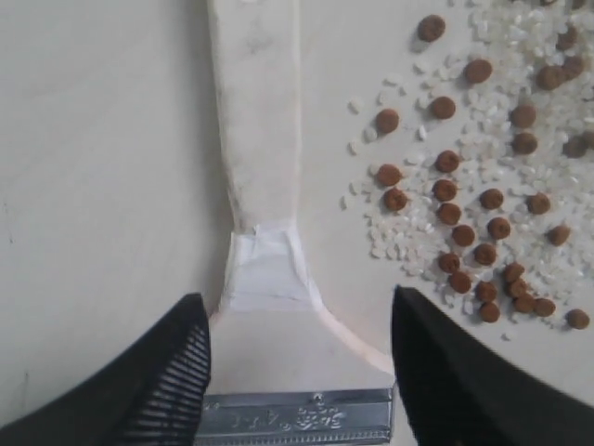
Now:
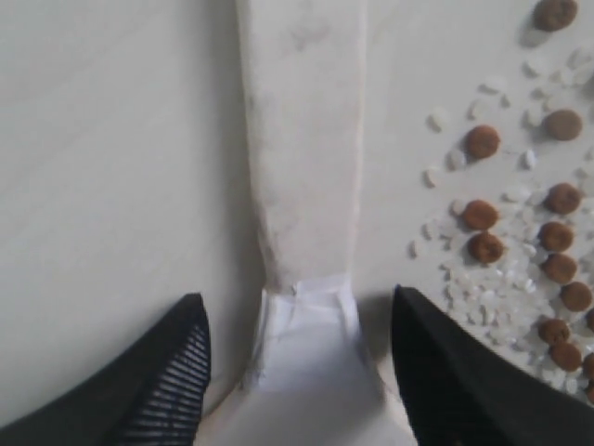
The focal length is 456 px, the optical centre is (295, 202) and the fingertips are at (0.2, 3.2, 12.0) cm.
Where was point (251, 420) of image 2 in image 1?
[225, 334]
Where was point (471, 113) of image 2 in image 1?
[379, 100]
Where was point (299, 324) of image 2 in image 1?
[259, 255]
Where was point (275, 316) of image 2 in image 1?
[241, 250]
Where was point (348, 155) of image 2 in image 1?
[289, 129]
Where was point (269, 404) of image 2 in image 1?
[239, 321]
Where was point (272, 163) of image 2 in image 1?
[236, 135]
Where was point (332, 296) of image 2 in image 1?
[282, 235]
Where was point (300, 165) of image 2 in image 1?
[256, 137]
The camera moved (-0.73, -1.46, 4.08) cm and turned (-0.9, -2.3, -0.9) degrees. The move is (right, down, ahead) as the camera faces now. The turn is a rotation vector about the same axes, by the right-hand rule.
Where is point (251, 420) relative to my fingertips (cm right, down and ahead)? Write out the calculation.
Match in image 1: (225, 334)
Lens distortion: small
Corrected for the turn = (225, 334) rotated by (0.9, 2.3, 0.9) degrees = (242, 325)
Shift in y = 325 - 420 = -95 px
Pixels from centre = 325 - 202 = 123 px
Depth = (focal length * move down - pixels from centre * move ahead) / shift = (456 * (-1.46) - 123 * 4.08) / (-95) = (-665.76 - 501.84) / (-95) = -1167.6 / (-95) = 12.3 cm
Right of the camera = (x - centre x) * depth / focal length = (251 - 295) * 12.3 / 456 = -1.2 cm
Down from the camera = (y - centre y) * depth / focal length = (420 - 202) * 12.3 / 456 = 5.9 cm
From the fingertips = (right, down, depth) - fingertips = (-1.2, 5.9, 12.3) - (0.2, 3.2, 12.0) = (-1.4, 2.7, 0.3) cm
Between the fingers? no
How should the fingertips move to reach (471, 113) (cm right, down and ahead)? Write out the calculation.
Match in image 1: (379, 100)
Lens distortion: small
Corrected for the turn = (379, 100) rotated by (0.9, 2.3, 0.9) degrees = (400, 93)
Shift in x = 400 - 471 = -71 px
Pixels from centre = 400 - 295 = 105 px
Depth = (focal length * move right - pixels from centre * move ahead) / shift = (456 * (-0.73) - 105 * 4.08) / (-71) = (-332.88 - 428.4) / (-71) = -761.28 / (-71) = 10.7 cm
Right of the camera = (x - centre x) * depth / focal length = (471 - 295) * 10.7 / 456 = 4.1 cm
Down from the camera = (y - centre y) * depth / focal length = (113 - 202) * 10.7 / 456 = -2.1 cm
From the fingertips = (right, down, depth) - fingertips = (4.1, -2.1, 10.7) - (0.2, 3.2, 12.0) = (3.9, -5.3, -1.3) cm
Between the fingers? no
